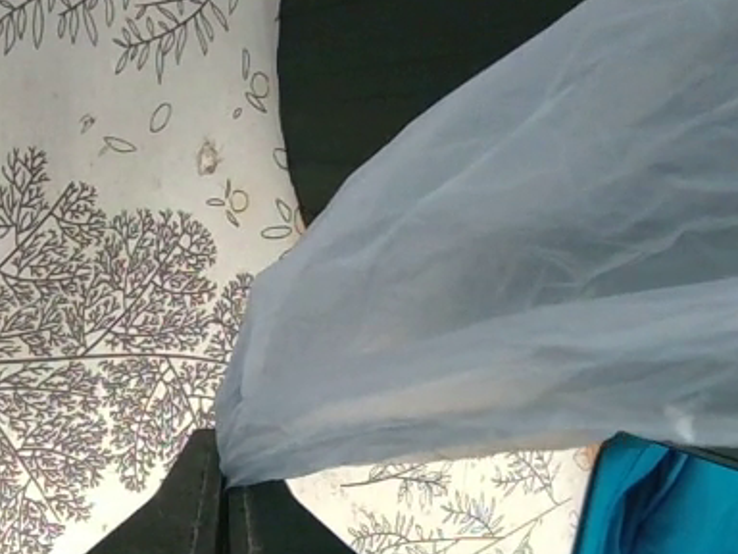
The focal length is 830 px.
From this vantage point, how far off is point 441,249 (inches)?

5.6 inches.

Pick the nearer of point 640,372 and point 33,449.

Point 640,372.

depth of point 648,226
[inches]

5.7 inches.

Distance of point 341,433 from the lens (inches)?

5.0 inches.

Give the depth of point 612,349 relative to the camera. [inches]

5.4 inches.

